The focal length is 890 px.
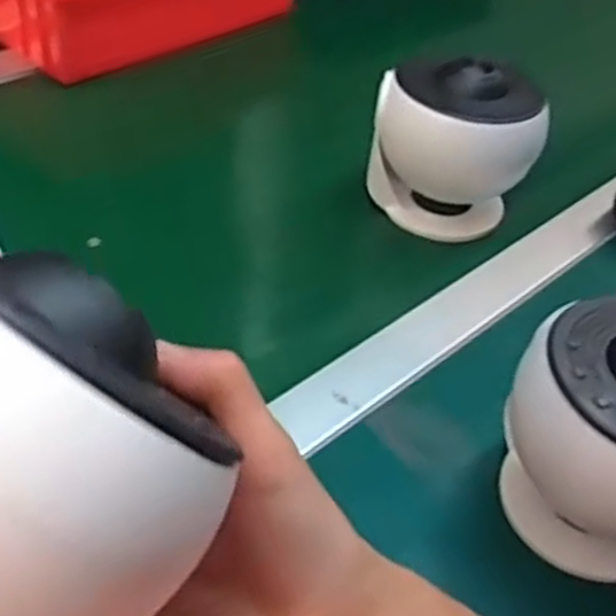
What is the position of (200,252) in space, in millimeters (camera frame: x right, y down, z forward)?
(-138, -72, 1151)

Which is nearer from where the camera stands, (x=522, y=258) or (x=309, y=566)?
(x=309, y=566)

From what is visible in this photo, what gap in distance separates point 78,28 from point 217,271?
507 mm

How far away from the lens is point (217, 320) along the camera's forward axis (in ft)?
4.023

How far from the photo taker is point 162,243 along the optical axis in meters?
1.110

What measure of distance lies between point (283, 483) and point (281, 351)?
42.29 inches

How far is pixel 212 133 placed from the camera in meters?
1.068

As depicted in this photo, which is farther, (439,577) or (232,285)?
(232,285)

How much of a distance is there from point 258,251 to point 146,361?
3.251ft

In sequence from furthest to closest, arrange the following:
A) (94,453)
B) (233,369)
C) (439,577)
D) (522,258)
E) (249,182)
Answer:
(249,182) → (522,258) → (439,577) → (233,369) → (94,453)

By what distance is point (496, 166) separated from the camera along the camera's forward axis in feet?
2.018

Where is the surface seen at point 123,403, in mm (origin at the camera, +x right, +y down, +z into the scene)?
(-36, 19, 179)

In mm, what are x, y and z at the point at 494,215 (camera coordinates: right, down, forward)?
(141, -70, 659)

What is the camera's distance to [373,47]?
118.2 centimetres

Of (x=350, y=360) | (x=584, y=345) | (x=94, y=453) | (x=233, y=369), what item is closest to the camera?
(x=94, y=453)

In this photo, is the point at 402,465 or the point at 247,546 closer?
the point at 247,546

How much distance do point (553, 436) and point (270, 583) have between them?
0.609 ft

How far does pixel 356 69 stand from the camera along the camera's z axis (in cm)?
118.9

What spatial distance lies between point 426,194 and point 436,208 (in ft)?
0.062

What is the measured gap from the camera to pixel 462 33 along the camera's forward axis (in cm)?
113.8

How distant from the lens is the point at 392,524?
18.67 inches

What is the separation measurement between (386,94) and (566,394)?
290 millimetres

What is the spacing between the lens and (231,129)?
1.077 metres
